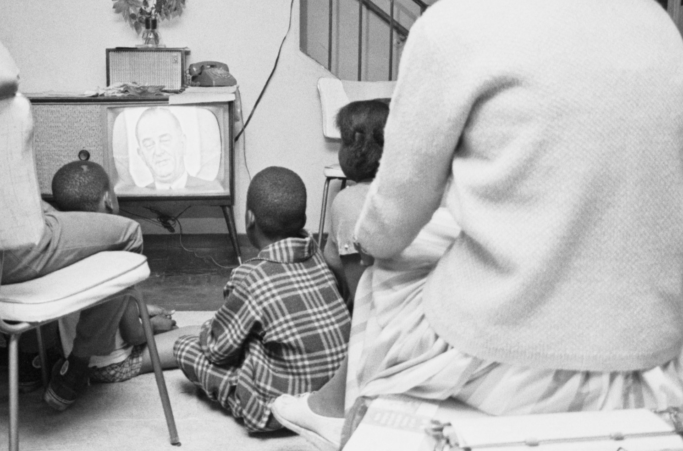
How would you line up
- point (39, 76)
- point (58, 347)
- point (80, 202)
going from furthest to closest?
1. point (39, 76)
2. point (80, 202)
3. point (58, 347)

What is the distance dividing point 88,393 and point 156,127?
5.82 ft

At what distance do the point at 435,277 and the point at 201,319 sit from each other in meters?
2.03

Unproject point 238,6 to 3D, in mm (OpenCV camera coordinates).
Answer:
(-588, -1253, 4157)

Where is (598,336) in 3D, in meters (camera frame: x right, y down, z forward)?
(0.27, 0.12, 0.86)

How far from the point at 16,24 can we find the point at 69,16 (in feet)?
1.01

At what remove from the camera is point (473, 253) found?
0.89 meters

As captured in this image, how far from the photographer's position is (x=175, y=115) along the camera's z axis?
365 cm

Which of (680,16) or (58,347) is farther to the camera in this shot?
(680,16)

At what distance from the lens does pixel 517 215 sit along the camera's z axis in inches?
32.8

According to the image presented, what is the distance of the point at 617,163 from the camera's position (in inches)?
32.4

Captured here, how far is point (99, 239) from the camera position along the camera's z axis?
1891mm

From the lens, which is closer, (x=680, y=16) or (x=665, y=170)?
(x=665, y=170)

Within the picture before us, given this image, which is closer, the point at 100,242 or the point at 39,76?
the point at 100,242

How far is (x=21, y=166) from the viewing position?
4.84ft

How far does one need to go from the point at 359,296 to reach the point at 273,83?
3.20 metres

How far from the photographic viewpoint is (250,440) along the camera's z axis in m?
1.93

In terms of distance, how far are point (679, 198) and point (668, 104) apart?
0.10m

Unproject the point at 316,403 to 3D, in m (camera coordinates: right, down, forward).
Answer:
(-0.05, 0.31, 1.37)

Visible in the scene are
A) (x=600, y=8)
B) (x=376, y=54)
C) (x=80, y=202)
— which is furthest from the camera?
(x=376, y=54)

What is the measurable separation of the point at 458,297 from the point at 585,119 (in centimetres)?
24

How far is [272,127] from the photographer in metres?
4.27

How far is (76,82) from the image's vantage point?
4.10 meters
